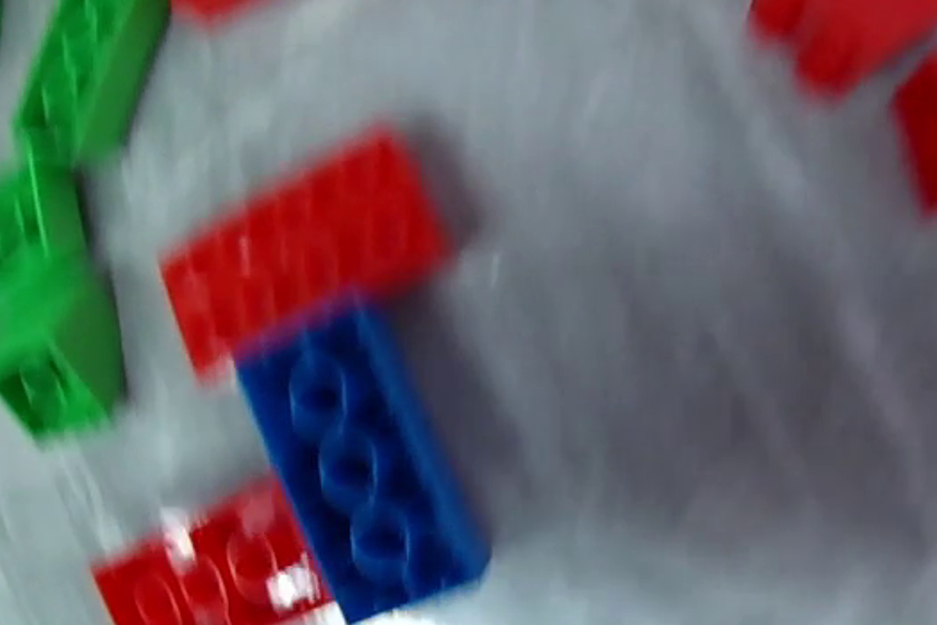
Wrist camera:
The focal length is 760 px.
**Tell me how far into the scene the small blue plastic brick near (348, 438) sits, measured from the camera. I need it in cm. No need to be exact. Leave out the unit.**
15

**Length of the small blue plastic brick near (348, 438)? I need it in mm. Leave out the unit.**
61

